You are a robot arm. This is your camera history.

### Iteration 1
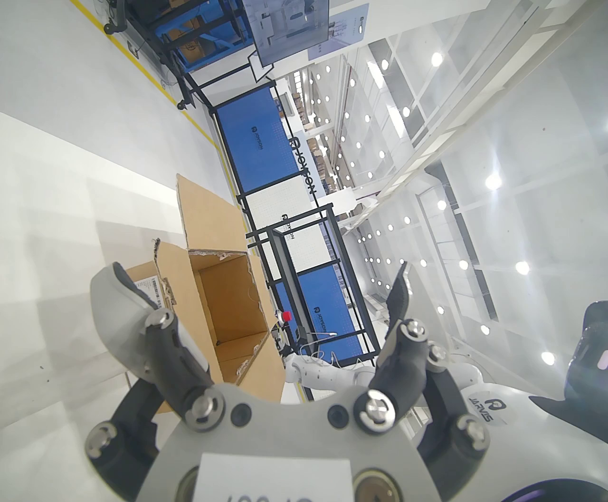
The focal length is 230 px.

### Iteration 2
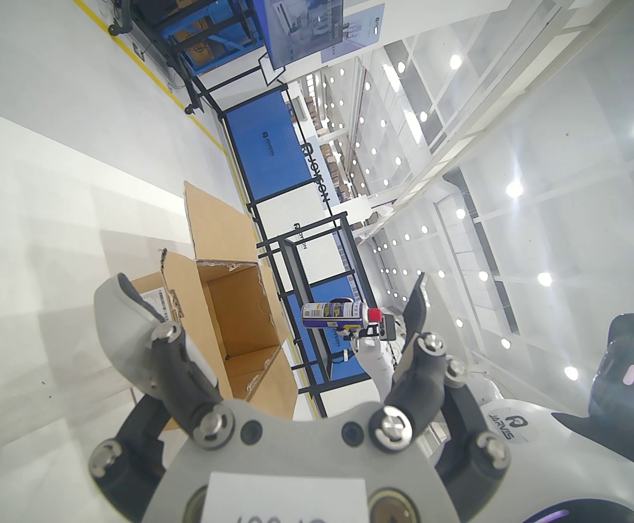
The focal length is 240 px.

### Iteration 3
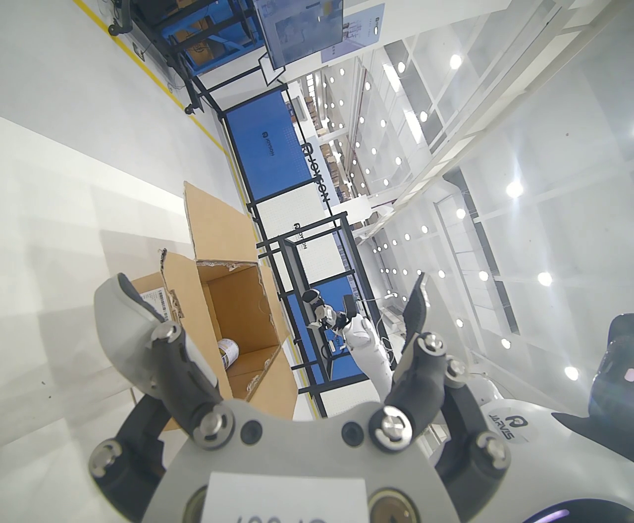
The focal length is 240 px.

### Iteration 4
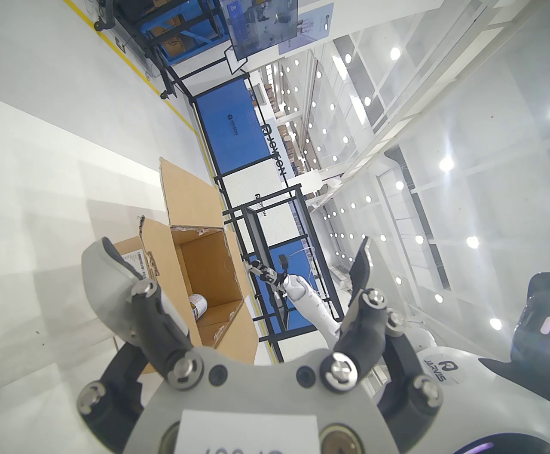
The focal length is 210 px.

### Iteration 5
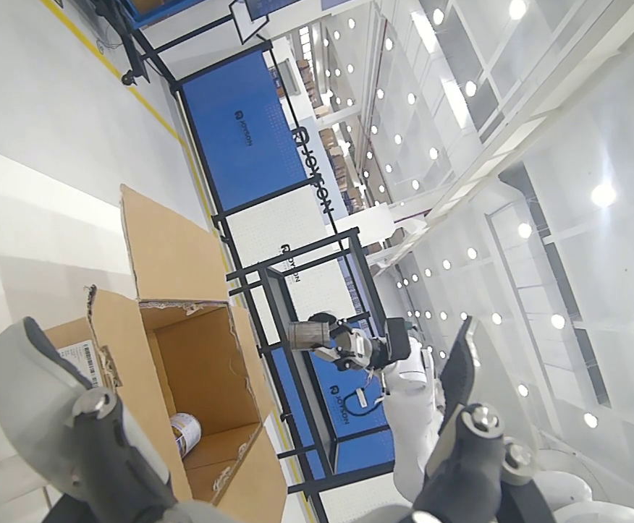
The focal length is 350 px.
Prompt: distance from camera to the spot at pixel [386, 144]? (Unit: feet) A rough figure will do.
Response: 20 ft.

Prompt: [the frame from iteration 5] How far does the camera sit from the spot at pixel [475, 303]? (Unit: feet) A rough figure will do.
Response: About 19 ft from the camera.

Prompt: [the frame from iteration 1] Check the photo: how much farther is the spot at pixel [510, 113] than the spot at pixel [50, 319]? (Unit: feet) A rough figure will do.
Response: The spot at pixel [510, 113] sits 10 ft further back.

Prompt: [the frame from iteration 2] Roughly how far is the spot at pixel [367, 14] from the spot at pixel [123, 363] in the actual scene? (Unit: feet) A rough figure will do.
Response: Best guess: 13 ft.

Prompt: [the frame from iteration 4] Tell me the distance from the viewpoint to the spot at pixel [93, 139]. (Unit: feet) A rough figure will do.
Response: It's about 4 ft away.

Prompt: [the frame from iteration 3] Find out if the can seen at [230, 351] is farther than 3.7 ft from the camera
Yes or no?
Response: No.

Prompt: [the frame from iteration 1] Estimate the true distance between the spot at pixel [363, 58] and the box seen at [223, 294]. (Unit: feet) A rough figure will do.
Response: approx 18 ft

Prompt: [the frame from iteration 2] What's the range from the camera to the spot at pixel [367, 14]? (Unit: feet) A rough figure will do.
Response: Approximately 8 ft.

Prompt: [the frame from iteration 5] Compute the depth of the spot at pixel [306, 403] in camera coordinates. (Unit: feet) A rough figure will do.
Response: 4 ft from the camera.

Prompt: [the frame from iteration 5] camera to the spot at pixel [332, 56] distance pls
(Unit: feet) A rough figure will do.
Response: Close to 17 ft.

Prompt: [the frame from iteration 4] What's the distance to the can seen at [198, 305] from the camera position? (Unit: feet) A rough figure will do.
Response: I'd estimate 2 ft.

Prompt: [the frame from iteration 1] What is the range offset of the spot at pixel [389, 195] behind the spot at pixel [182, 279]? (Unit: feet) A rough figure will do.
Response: 18 ft, approximately.

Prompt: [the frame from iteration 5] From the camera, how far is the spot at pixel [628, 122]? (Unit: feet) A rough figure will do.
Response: Depth: 12 ft.

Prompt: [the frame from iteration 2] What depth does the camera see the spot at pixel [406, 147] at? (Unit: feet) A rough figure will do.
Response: About 16 ft.

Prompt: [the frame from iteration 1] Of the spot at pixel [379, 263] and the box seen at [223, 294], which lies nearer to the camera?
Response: The box seen at [223, 294] is closest.

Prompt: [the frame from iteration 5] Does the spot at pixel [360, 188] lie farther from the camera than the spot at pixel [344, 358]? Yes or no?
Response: Yes.

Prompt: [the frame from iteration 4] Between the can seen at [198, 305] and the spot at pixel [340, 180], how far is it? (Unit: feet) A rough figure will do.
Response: My estimate is 19 ft.

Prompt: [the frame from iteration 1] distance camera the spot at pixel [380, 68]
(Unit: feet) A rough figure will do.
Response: 14 ft or so.

